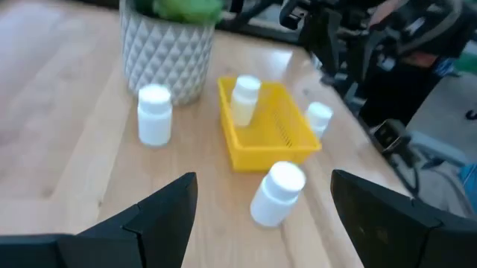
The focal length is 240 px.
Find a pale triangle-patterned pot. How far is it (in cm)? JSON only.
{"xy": [166, 45], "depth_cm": 31.2}
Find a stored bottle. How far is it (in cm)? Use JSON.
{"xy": [247, 85], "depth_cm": 34.6}
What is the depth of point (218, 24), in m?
0.669
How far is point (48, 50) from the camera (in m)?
0.415
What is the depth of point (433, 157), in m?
0.874
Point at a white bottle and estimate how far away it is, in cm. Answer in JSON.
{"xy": [282, 184], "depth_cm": 22.8}
